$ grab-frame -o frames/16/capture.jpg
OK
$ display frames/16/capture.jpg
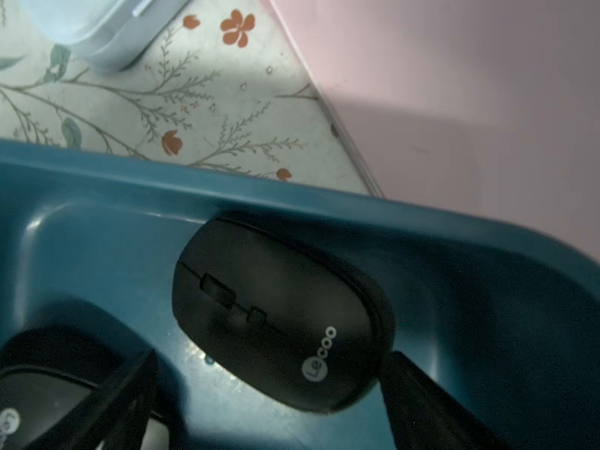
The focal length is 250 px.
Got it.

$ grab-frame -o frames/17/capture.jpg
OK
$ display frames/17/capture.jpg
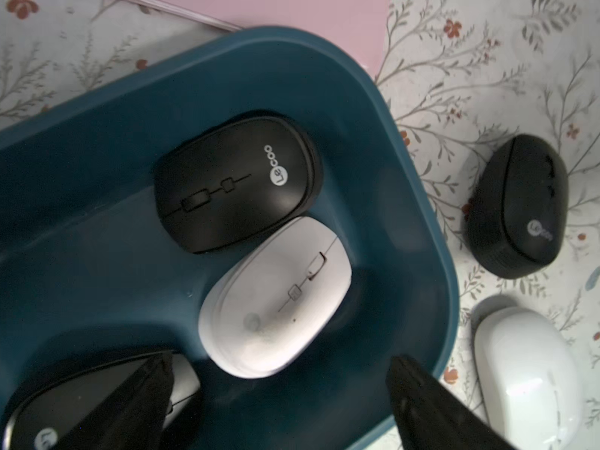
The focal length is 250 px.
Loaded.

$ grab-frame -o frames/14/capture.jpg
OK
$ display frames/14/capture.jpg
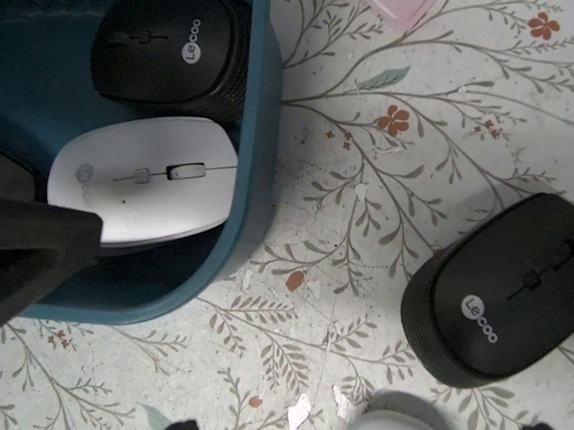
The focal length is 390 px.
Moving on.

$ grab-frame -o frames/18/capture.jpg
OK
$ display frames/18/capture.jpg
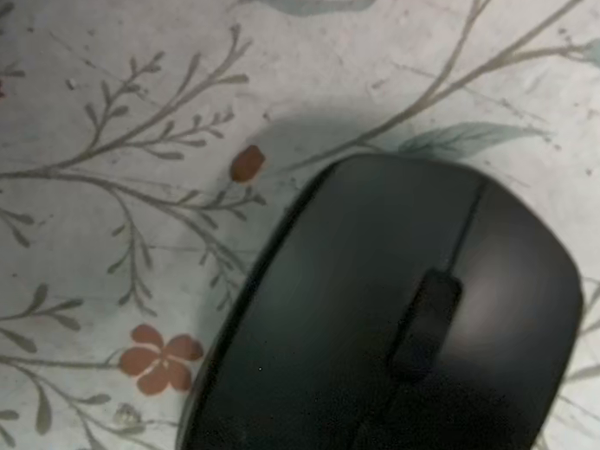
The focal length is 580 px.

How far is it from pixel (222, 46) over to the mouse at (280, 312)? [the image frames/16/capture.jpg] ~116 millimeters
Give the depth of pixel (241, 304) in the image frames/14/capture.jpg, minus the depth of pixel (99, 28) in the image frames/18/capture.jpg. 105 millimeters
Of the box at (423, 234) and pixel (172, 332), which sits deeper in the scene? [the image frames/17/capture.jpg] pixel (172, 332)
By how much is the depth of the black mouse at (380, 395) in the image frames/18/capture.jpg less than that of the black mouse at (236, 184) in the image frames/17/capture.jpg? 32 millimeters
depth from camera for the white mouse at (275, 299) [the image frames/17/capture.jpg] ~128 millimeters
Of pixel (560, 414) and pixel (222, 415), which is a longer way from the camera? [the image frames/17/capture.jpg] pixel (560, 414)
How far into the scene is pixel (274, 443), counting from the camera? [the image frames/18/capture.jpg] ~101 millimeters
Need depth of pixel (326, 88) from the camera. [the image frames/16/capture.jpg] ~107 millimeters
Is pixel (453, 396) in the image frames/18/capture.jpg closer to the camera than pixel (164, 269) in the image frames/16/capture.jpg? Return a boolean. true
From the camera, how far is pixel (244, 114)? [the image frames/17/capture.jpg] ~137 millimeters
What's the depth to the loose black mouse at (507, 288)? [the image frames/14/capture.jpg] ~151 millimeters
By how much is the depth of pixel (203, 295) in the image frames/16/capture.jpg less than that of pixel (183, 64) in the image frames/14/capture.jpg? 99 millimeters
